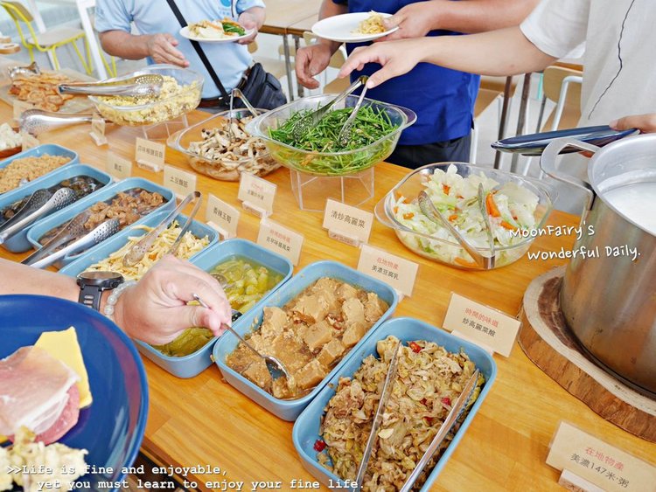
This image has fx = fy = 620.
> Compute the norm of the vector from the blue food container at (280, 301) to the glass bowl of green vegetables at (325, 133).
Approximately 37.0 cm.
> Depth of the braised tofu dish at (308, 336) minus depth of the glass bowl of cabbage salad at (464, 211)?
I'd say -14.9 cm.
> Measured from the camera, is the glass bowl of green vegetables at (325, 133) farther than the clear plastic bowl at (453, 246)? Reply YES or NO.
YES
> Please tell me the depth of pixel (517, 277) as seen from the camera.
The depth is 100.1 cm.
